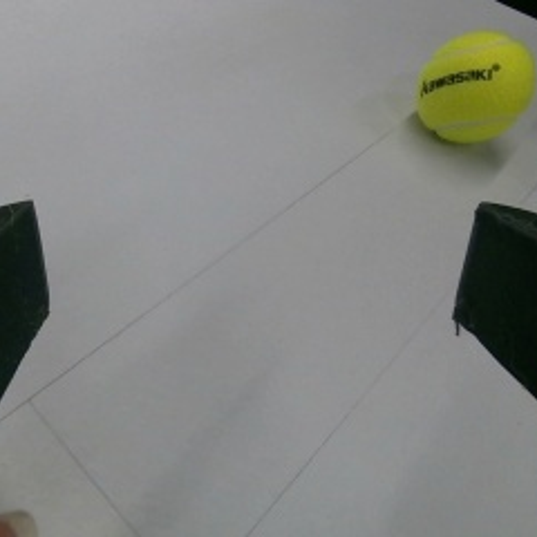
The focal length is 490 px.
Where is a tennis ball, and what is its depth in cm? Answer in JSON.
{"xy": [477, 86], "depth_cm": 28.0}
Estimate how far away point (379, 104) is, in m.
0.344
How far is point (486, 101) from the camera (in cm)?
28.2
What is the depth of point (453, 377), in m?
0.218
